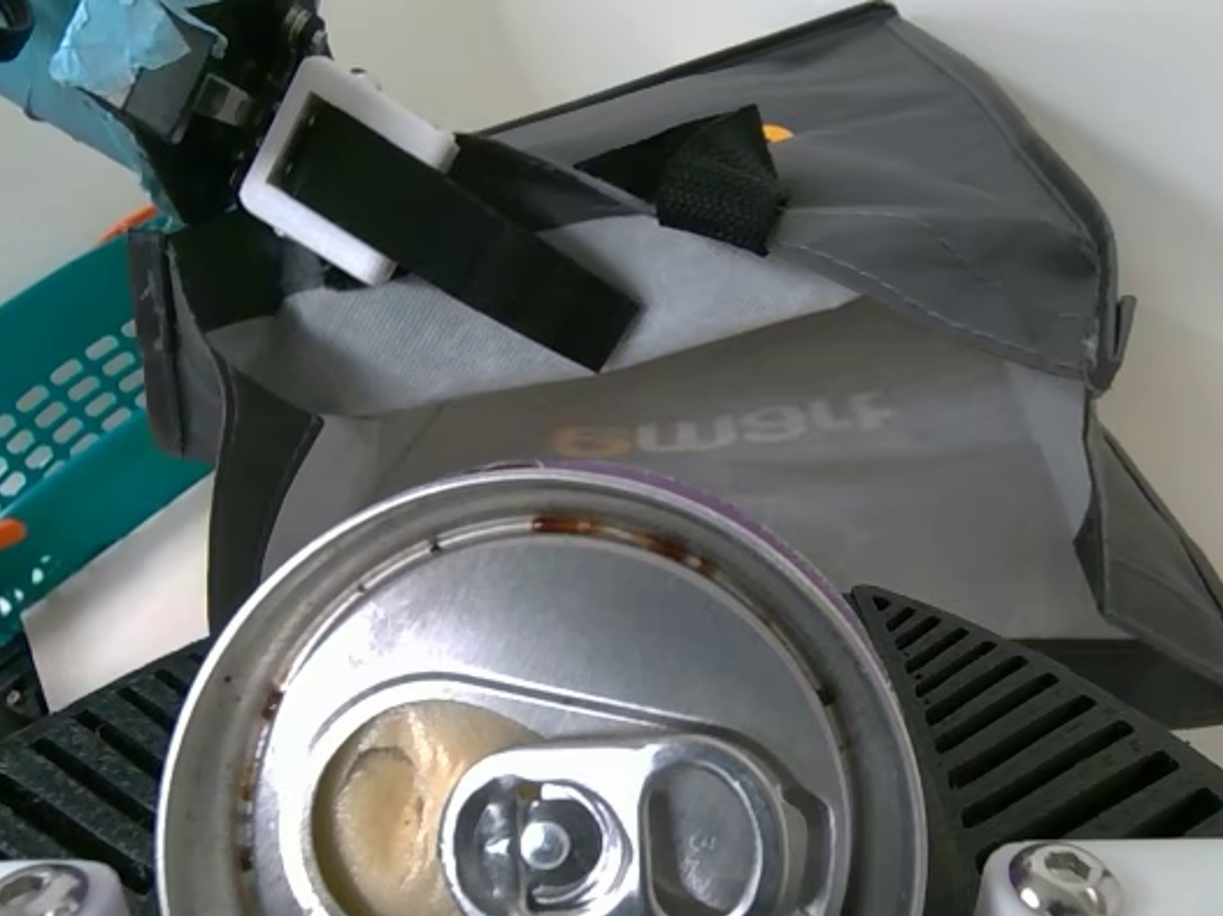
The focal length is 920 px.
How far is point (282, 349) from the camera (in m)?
0.25
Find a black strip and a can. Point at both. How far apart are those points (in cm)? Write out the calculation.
Black strip: pixel (347, 173), depth ≈ 20.9 cm
Can: pixel (542, 803), depth ≈ 7.2 cm
Difference in the image plane ≈ 12.5 cm
Depth difference = 20.9 - 7.2 = 13.7 cm
Distance = √(difference in the image plane² + depth difference²) = √(12.5² + 13.7²) = 18.5 cm
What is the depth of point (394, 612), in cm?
7.8
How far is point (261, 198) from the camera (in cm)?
20.8
